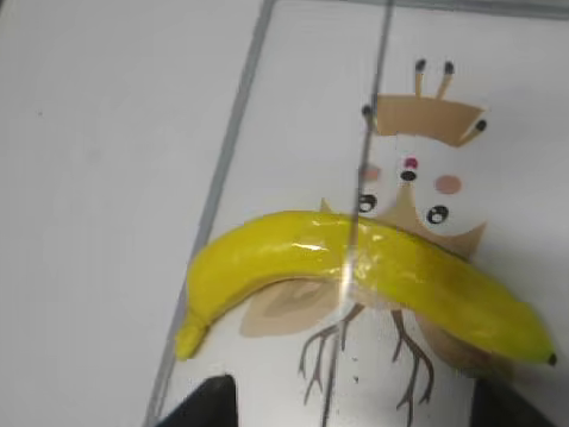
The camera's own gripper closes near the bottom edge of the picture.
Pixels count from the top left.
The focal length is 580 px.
**Distance between end-effector fingertips and the banana in centimetres? No need to be exact.**
About 17 cm

